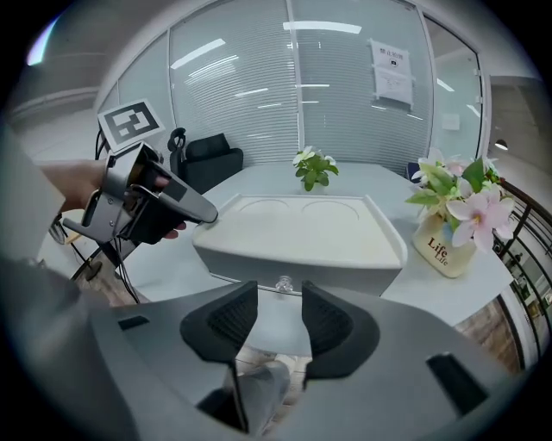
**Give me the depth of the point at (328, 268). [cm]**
11.4 cm

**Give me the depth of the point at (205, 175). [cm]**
87.4 cm

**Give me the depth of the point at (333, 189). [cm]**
43.4 cm

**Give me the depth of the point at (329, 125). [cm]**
75.8 cm

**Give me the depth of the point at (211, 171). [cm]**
87.0 cm

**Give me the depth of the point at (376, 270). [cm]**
10.1 cm

